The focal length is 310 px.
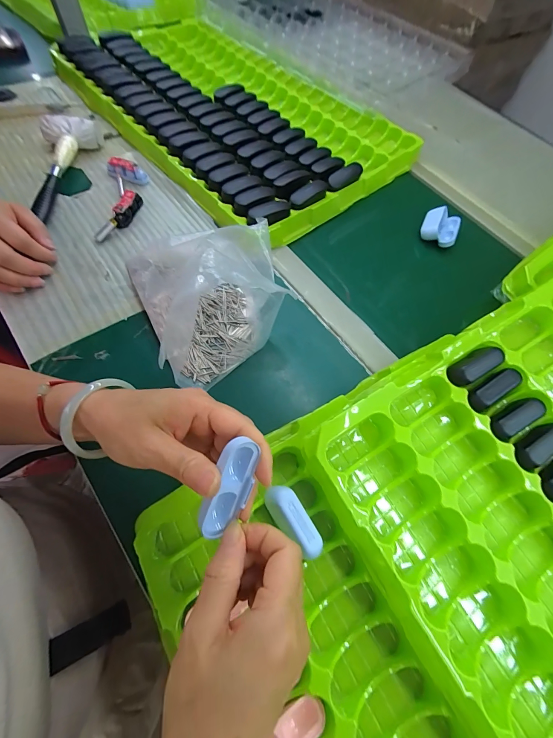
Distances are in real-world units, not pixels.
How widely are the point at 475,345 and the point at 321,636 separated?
30.2 cm

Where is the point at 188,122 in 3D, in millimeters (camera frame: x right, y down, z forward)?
(-138, -390, 482)

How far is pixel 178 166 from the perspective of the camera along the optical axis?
1.499 ft

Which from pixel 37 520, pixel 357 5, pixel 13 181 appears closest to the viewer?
pixel 37 520

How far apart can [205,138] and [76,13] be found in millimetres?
387

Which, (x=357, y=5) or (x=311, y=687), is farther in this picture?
(x=357, y=5)

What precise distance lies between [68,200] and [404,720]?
66.6 cm

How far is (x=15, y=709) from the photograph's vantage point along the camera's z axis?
0.201 meters

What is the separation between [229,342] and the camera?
0.365 metres

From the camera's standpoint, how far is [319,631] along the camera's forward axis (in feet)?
0.872

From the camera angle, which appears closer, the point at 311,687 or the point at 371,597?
the point at 311,687

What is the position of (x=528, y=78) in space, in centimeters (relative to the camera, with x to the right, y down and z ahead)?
(95.9, -110.3, 112.1)

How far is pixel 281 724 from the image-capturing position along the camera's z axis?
0.762 feet

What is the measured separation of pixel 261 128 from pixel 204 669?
0.643 meters

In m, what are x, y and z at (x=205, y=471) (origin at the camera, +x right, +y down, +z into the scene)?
(-0.042, 0.061, 0.193)

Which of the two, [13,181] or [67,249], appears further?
[13,181]

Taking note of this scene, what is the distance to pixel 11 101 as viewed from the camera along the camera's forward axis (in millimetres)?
518

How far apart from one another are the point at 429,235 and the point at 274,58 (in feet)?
1.612

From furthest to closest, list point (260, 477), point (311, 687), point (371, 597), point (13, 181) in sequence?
point (13, 181) → point (371, 597) → point (311, 687) → point (260, 477)

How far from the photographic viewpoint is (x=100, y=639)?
0.922ft

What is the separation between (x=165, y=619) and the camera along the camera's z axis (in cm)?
24.1

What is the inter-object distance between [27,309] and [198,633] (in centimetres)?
37.8

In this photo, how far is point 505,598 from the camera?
0.828ft
